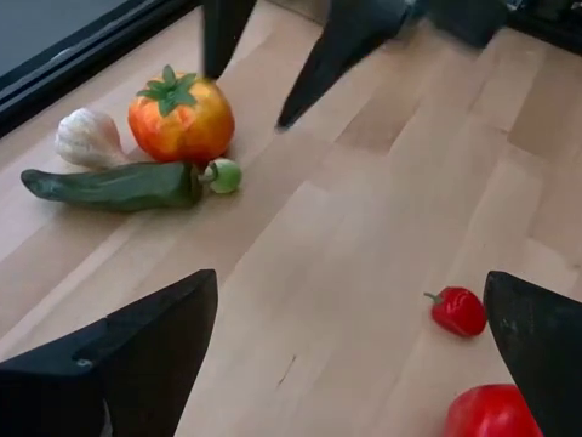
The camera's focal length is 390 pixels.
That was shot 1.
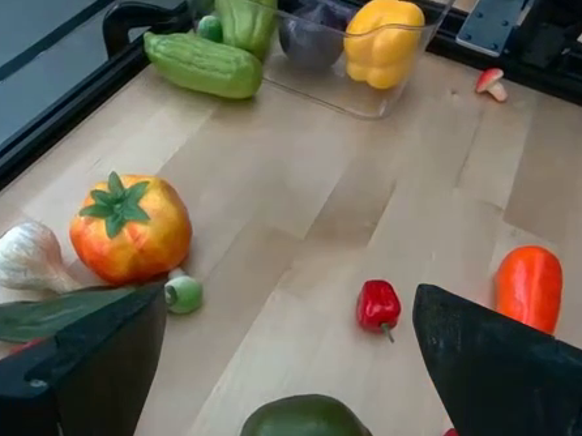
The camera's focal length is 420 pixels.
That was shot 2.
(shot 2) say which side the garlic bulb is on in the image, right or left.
Left

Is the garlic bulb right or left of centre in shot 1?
Left

